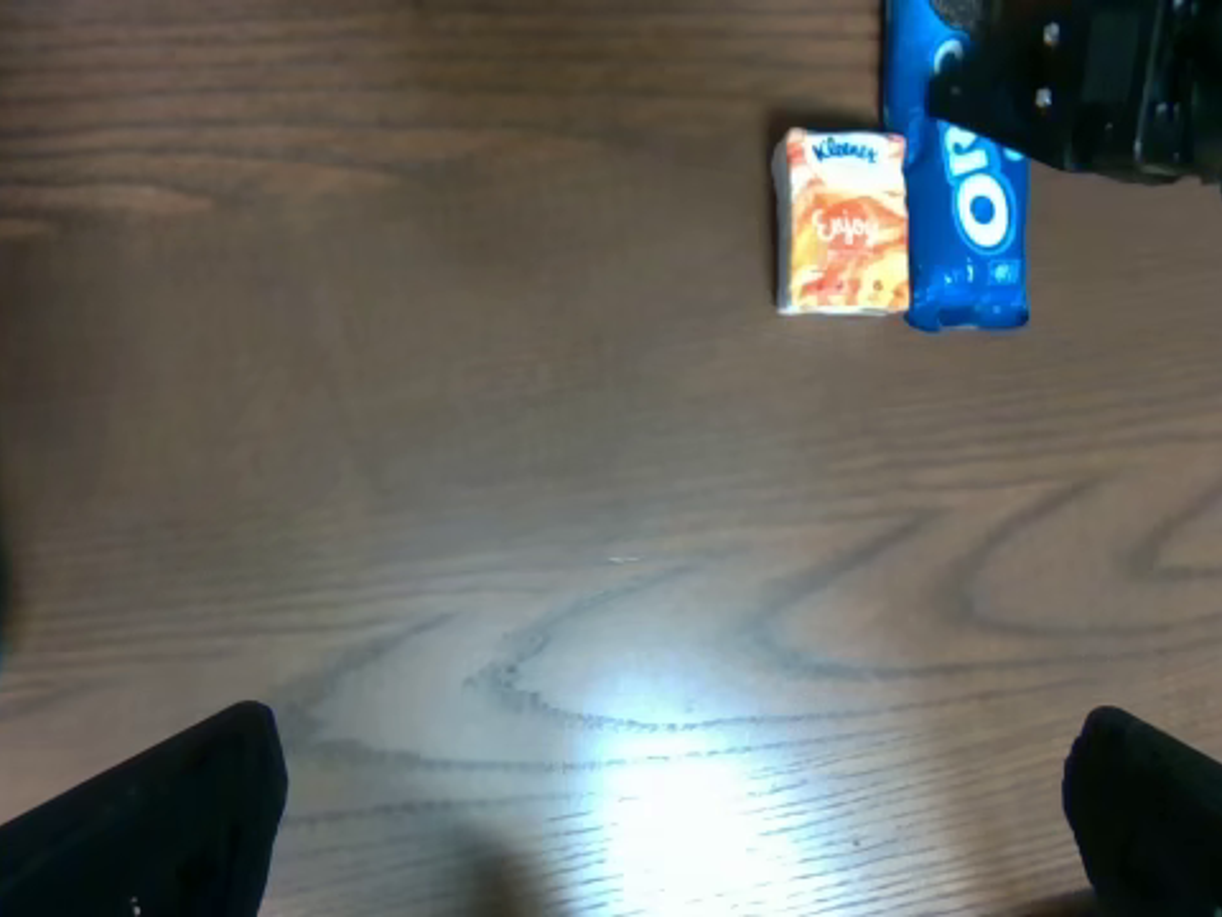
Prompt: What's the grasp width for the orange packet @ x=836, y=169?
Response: 55 mm.

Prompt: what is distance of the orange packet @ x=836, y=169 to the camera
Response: 337 mm.

